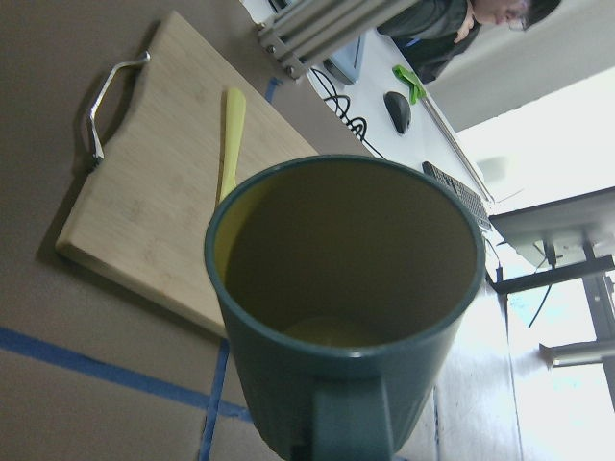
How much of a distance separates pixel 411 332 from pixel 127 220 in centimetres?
22.3

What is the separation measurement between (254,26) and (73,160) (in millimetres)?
274

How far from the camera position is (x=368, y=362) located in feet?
0.342

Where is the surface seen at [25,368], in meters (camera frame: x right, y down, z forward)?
(-0.166, 0.079, 0.261)

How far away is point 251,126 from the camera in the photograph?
0.438m

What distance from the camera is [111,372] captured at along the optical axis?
11.87 inches

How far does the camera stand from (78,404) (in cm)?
28.3

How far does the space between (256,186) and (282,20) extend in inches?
15.18

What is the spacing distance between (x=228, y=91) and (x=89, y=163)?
15.8 cm

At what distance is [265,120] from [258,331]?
0.381m

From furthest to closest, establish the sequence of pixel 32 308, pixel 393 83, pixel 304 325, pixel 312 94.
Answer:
pixel 393 83 > pixel 312 94 > pixel 32 308 > pixel 304 325

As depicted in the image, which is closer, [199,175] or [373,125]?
[199,175]

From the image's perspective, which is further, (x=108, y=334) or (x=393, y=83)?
(x=393, y=83)

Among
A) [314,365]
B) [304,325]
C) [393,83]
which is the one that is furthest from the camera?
[393,83]

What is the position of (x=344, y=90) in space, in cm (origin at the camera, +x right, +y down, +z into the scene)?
(6.8, -26.6, 83.6)

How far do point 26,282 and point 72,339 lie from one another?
4.6 centimetres

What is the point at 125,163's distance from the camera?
1.055 ft

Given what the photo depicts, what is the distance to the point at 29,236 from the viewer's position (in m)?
0.272

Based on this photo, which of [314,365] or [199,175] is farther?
[199,175]

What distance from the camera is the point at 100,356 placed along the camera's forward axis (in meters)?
0.296

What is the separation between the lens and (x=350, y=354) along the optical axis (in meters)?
0.103

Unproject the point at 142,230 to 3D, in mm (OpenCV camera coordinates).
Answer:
(-119, -2, 321)

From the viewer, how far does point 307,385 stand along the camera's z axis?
11.2 cm
